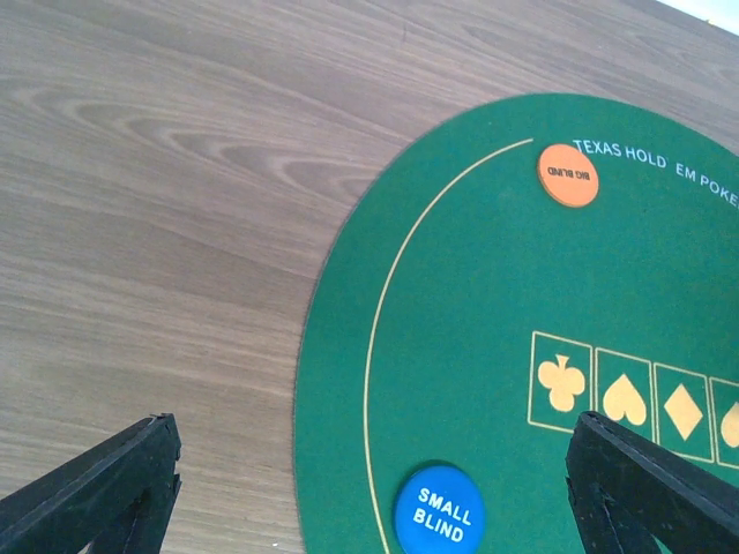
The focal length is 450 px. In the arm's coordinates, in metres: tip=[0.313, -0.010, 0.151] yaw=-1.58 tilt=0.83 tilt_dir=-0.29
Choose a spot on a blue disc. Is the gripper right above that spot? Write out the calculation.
Blue disc: at (440, 507)
Going straight down, the gripper lands at: (291, 445)
Offset right in the image ≈ 0.075 m
Offset up in the image ≈ -0.030 m
Image right, in the arm's axes = (cos(yaw), sin(yaw)) = (cos(-1.58), sin(-1.58)) = (-0.009, -1.000)
Image up, in the arm's axes = (-sin(yaw), cos(yaw)) = (1.000, -0.009)
Move = offset right × image right + offset up × image up = 0.075 × (-0.009, -1.000) + (-0.030) × (1.000, -0.009) = (-0.031, -0.075) m
Goal = tip + move = (0.313, -0.010) + (-0.031, -0.075) = (0.282, -0.085) m
Length of the move = √((-0.031)² + (-0.075)²) = 0.081 m
Lined up (within 0.02 m)? 0.081 ≥ 0.02, so no
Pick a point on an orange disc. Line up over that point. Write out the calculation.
Orange disc: at (568, 176)
Going straight down, the gripper lands at: (291, 445)
Offset right in the image ≈ 0.187 m
Offset up in the image ≈ 0.178 m
Image right, in the arm's axes = (cos(yaw), sin(yaw)) = (cos(-1.58), sin(-1.58)) = (-0.009, -1.000)
Image up, in the arm's axes = (-sin(yaw), cos(yaw)) = (1.000, -0.009)
Move = offset right × image right + offset up × image up = 0.187 × (-0.009, -1.000) + 0.178 × (1.000, -0.009) = (0.176, -0.189) m
Goal = tip + move = (0.313, -0.010) + (0.176, -0.189) = (0.489, -0.199) m
Length of the move = √(0.176² + (-0.189)²) = 0.258 m
Lined up to begin with (within 0.02 m)? 0.258 ≥ 0.02, so no
